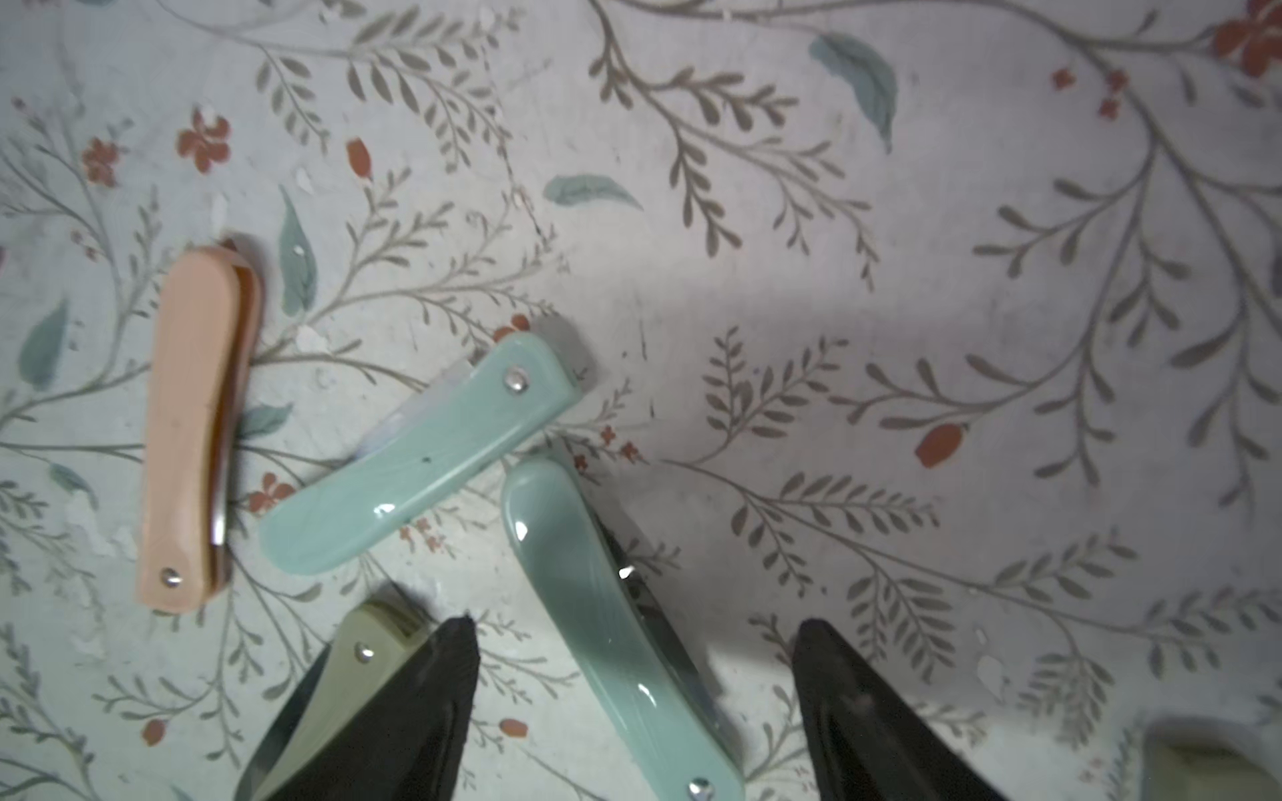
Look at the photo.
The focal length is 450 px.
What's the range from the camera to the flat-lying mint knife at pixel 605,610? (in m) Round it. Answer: It's about 0.11m away.
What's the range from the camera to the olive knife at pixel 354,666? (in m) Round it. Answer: It's about 0.12m away.
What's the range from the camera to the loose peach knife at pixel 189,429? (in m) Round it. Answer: It's about 0.12m away.
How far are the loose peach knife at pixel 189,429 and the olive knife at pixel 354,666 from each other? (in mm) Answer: Best guess: 76mm.
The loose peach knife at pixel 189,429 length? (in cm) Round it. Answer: Somewhere around 10cm.
